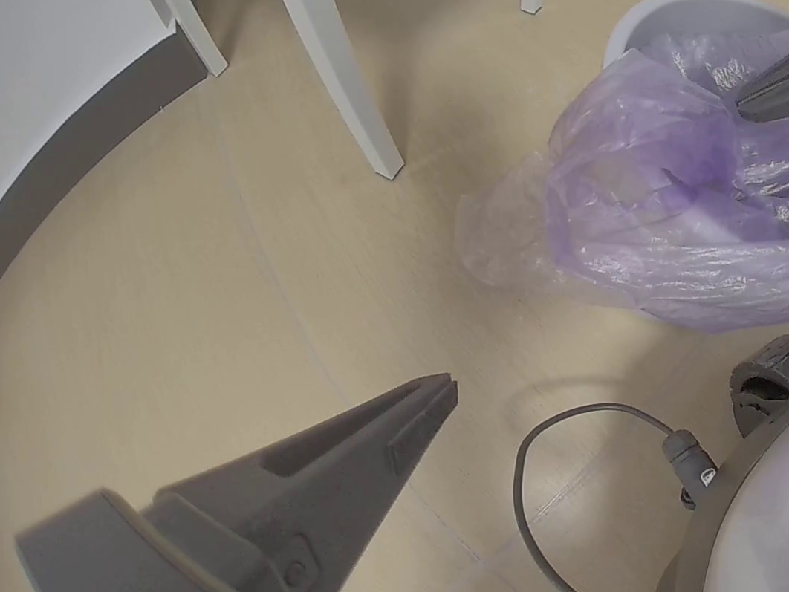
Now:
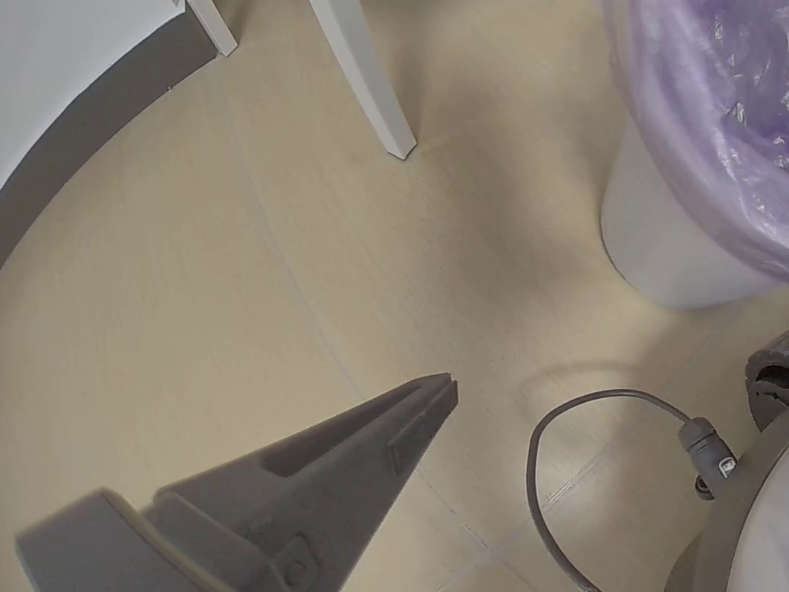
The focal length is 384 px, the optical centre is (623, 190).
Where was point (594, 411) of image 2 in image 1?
[581, 424]
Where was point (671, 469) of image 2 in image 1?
[658, 481]
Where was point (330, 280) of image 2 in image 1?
[321, 299]
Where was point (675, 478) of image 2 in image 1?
[663, 489]
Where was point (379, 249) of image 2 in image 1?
[368, 268]
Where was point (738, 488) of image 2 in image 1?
[717, 497]
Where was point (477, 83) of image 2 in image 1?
[463, 103]
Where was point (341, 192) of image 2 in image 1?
[331, 213]
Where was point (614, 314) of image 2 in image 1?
[600, 329]
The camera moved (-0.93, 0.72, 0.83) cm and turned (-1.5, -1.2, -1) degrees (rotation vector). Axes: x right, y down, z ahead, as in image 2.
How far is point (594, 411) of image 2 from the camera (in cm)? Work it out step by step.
Same point in image 1: (581, 424)
Lens distortion: too large to triangulate
Depth ≈ 31.8 cm
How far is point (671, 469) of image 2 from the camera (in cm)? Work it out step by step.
Same point in image 1: (658, 481)
Lens distortion: too large to triangulate
Depth ≈ 30.5 cm
